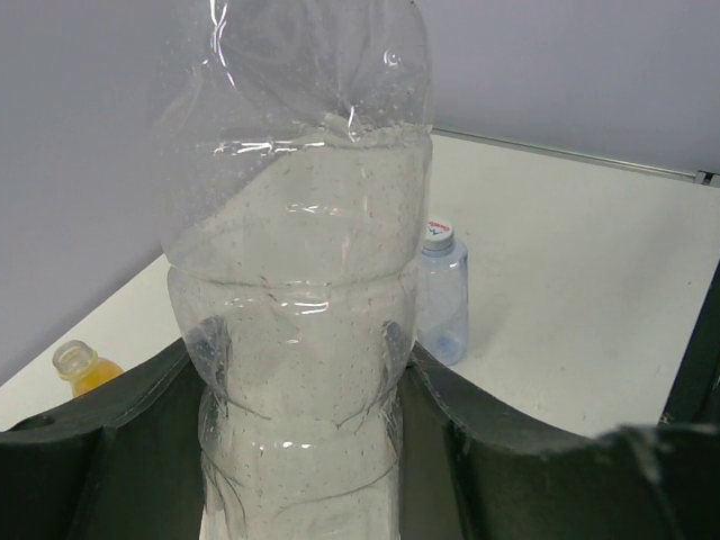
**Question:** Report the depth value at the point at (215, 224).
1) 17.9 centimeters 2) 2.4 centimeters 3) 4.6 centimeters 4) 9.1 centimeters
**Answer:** 4

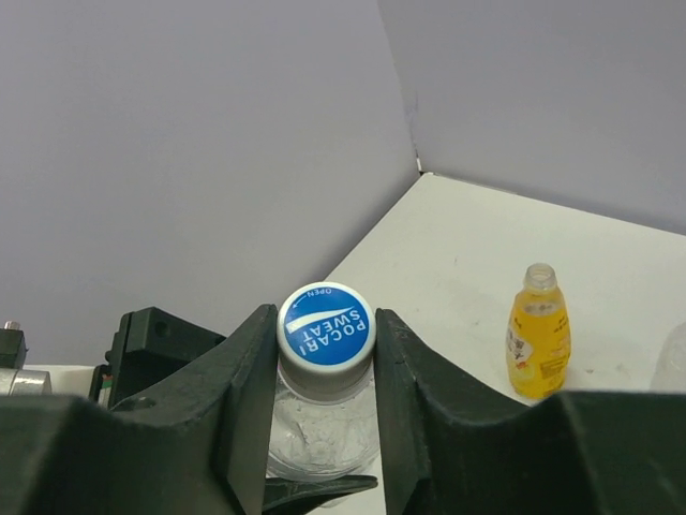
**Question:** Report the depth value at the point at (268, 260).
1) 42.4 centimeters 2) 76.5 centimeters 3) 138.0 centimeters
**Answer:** 2

